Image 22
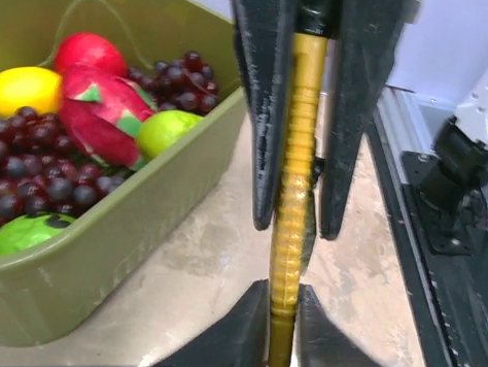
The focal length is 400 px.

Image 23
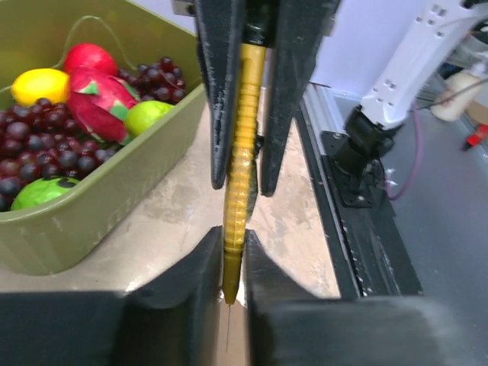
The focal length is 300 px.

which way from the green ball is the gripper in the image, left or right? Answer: right
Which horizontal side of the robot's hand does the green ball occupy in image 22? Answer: left
